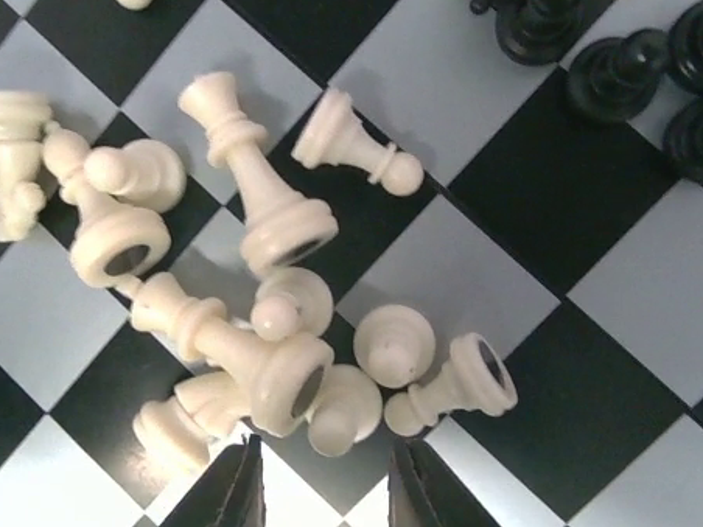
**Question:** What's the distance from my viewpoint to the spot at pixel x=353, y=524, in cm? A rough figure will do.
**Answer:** 13 centimeters

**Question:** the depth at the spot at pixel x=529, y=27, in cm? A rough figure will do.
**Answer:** 11 centimeters

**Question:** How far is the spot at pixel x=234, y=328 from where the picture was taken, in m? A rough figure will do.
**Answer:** 0.11 meters

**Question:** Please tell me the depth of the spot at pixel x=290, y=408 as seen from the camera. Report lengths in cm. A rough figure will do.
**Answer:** 11 centimeters

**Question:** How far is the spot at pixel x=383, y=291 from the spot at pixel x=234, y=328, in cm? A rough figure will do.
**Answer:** 3 centimeters

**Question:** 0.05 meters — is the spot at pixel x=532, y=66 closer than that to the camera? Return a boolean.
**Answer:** false

